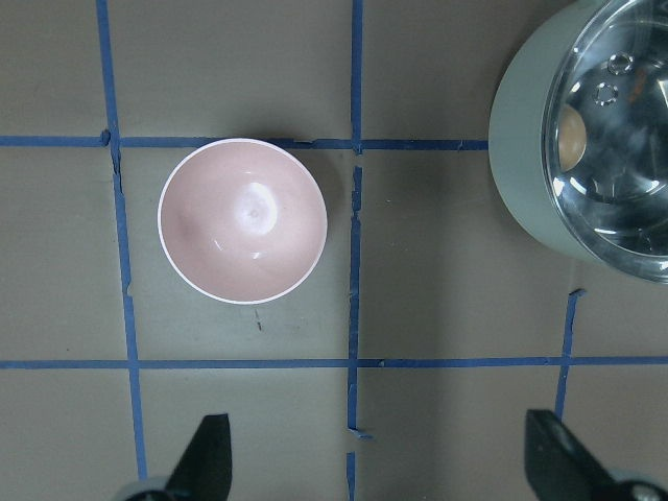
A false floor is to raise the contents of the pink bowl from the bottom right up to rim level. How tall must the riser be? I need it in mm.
59
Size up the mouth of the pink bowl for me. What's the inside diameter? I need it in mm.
141
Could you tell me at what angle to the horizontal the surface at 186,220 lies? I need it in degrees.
68
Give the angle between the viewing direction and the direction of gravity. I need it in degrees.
13
